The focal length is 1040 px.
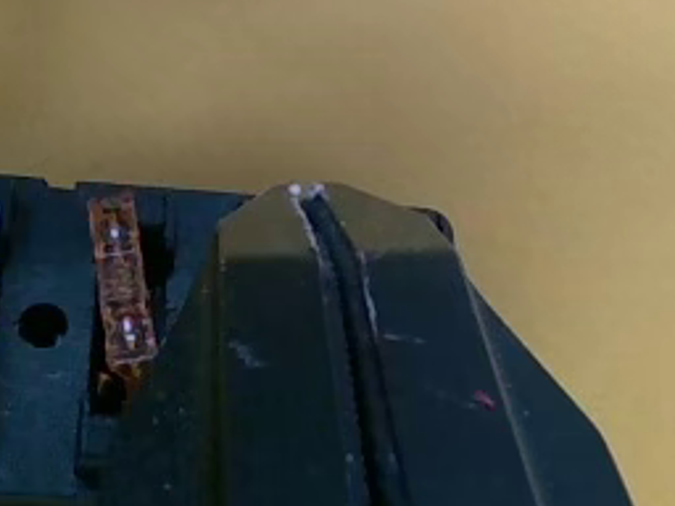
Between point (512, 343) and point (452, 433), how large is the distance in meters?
0.01

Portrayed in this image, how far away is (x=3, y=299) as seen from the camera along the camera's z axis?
0.11 m

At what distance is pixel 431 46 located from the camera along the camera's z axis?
15.5 cm

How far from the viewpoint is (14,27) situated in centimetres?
14.3

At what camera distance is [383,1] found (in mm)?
156

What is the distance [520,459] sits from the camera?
0.215ft

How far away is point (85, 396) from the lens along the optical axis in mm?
104

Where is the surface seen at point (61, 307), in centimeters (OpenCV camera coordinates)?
(-2.9, 0.6, 10.8)

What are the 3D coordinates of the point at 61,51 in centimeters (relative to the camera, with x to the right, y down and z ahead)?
(-3.9, -2.8, 14.3)

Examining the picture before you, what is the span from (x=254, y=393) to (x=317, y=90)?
0.09 m

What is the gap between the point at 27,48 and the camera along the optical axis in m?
0.14

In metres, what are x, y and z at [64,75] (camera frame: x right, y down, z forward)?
(-0.039, -0.025, 0.142)

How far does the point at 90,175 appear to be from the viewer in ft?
0.45

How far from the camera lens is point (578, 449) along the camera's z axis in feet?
0.23
